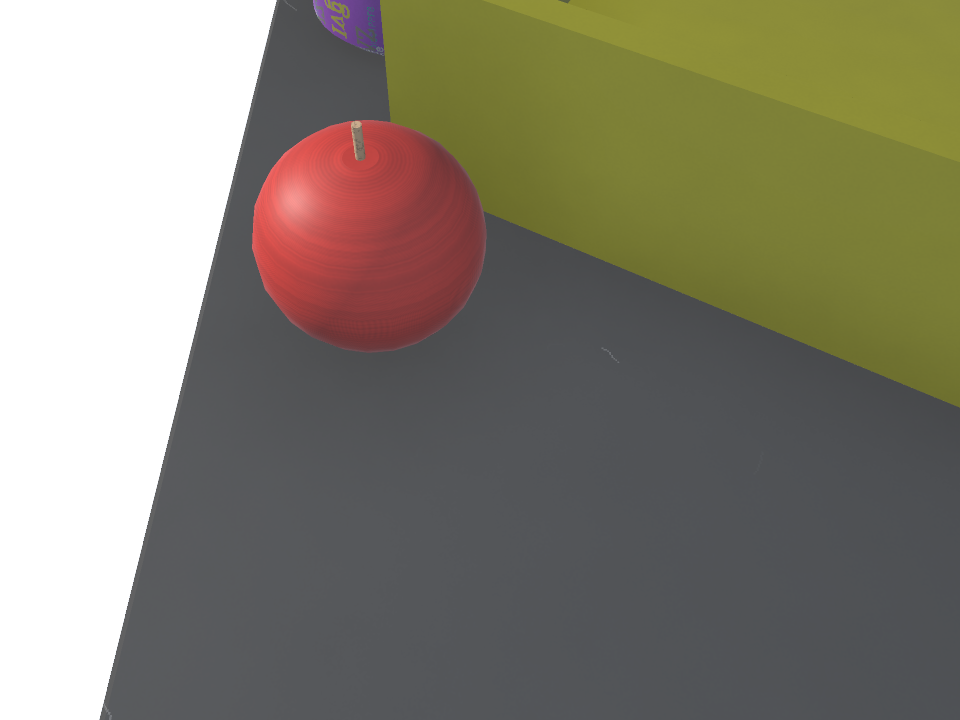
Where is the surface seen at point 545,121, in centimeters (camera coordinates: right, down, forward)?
(1.8, -6.6, 23.9)

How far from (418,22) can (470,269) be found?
71 millimetres

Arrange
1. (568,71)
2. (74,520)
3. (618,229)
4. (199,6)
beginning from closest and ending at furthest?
1. (568,71)
2. (618,229)
3. (74,520)
4. (199,6)

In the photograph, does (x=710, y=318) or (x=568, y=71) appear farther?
(x=710, y=318)

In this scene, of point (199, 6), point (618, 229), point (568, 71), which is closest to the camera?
point (568, 71)

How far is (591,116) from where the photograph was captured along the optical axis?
0.753 feet

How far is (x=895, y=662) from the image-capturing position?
0.20 m

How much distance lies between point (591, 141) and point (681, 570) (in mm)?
116

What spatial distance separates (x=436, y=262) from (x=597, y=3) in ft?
0.60

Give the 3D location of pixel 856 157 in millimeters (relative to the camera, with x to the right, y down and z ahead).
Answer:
(87, -47, 200)

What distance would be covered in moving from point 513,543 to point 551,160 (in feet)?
0.36

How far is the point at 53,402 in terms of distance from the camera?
3.641 ft

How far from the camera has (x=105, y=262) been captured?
4.080ft

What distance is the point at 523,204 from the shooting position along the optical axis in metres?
0.27

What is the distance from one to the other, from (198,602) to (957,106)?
0.30m

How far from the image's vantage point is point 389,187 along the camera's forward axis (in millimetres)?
207

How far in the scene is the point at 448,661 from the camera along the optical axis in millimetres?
200

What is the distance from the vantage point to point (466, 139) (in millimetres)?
260

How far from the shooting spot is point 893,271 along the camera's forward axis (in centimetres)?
21.8

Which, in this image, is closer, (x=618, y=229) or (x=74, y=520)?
(x=618, y=229)

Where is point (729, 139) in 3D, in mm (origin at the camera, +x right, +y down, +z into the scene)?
(62, -55, 213)

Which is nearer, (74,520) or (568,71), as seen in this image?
(568,71)

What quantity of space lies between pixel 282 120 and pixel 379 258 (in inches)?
4.89
